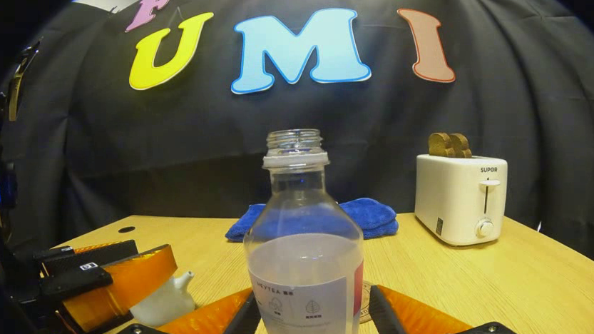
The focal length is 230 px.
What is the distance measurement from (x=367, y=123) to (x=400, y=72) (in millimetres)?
178

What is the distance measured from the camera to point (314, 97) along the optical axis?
51.5 cm

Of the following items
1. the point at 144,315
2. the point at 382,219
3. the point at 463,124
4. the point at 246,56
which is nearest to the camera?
the point at 144,315

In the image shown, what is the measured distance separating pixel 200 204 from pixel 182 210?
78 mm

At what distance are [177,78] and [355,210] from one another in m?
0.657

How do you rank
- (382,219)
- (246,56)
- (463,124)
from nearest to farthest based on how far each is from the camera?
1. (382,219)
2. (463,124)
3. (246,56)

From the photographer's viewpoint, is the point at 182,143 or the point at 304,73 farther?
the point at 182,143

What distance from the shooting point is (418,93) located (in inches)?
18.46

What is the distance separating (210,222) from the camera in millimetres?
556

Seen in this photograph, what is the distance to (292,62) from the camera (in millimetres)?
516

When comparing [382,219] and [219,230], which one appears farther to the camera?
[219,230]

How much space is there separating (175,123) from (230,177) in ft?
0.844

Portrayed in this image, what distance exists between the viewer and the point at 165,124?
60.1 centimetres

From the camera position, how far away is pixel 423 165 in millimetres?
397

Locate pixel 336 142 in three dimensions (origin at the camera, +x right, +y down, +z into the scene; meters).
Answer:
(0.089, -0.065, 0.517)

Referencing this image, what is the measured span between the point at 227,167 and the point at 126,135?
389 mm

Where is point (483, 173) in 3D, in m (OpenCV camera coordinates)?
(0.267, 0.000, 0.247)

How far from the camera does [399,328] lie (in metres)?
0.070

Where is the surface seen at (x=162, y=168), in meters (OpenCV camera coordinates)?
(-0.416, -0.009, 0.614)

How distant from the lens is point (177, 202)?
616mm

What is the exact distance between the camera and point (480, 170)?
24.8 cm

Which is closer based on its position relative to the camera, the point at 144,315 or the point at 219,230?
the point at 144,315

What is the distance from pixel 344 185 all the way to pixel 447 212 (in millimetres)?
266
